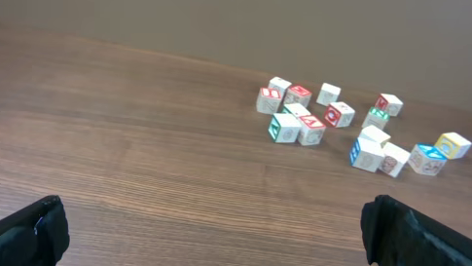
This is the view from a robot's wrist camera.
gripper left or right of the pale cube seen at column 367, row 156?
left
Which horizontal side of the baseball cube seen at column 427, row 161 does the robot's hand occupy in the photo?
left
